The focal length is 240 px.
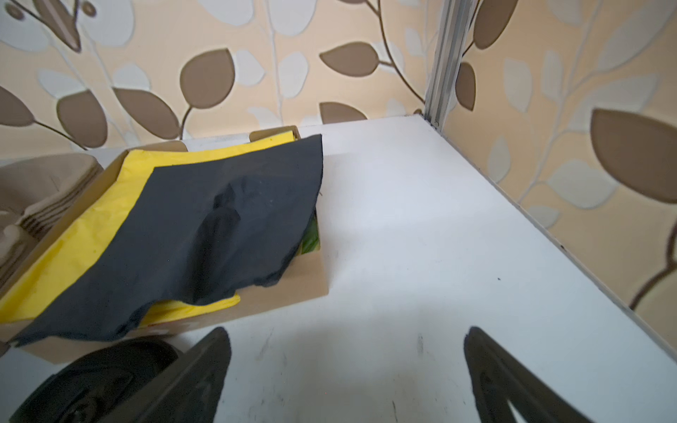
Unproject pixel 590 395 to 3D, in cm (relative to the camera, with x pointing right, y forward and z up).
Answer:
(15.7, 15.3, -11.5)

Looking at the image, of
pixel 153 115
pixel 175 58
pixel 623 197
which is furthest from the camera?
pixel 153 115

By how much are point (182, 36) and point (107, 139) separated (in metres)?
0.235

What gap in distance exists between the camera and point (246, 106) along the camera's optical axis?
448mm

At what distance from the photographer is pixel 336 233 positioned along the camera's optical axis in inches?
10.10

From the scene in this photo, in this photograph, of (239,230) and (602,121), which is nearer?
(239,230)

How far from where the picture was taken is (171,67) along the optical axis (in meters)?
0.390

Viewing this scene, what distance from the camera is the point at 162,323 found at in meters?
0.167

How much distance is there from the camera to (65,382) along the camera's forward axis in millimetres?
142

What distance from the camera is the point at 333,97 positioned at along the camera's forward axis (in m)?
0.468

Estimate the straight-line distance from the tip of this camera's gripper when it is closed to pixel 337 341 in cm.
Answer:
9.7

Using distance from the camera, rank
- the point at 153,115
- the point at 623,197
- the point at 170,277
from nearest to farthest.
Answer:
the point at 170,277
the point at 623,197
the point at 153,115

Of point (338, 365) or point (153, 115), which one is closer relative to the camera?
point (338, 365)

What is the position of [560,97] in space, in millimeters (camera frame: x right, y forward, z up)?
(256, 285, 122)

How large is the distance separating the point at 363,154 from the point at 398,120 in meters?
0.140

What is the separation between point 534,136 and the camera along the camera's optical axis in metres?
0.325

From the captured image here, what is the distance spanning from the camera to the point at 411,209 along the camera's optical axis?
0.282m

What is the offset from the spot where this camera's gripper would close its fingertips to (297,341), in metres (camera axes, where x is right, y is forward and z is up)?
(-0.036, 0.086, -0.046)

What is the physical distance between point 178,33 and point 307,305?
17.03 inches

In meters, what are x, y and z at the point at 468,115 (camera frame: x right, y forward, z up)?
(0.226, 0.445, 0.158)

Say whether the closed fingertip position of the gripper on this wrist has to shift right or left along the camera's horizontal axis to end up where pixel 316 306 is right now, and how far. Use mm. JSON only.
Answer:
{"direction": "left", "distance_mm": 25}

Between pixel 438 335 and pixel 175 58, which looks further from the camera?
pixel 175 58

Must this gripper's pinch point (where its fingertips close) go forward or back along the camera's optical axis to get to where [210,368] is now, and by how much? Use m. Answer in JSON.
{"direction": "back", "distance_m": 0.017}

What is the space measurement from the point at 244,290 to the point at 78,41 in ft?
1.523

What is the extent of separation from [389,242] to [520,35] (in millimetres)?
328

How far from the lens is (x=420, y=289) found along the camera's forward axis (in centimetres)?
20.9

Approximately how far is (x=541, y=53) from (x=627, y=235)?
0.729ft
